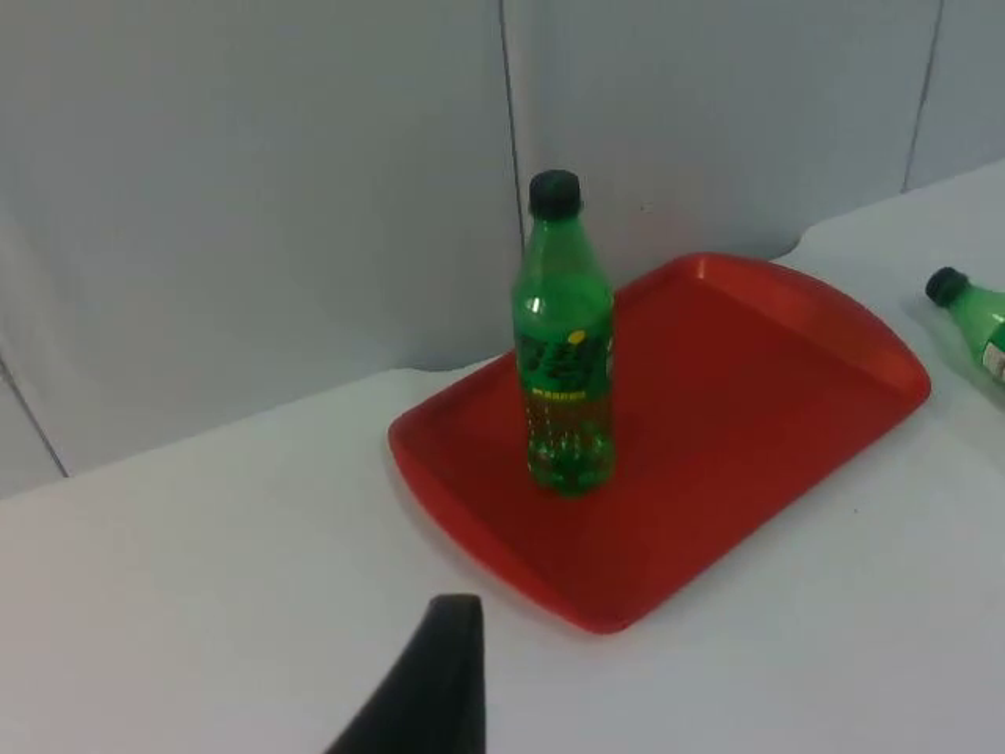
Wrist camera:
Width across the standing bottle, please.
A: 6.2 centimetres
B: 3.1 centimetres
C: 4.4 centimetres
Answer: A
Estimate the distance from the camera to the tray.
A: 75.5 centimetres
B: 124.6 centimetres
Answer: A
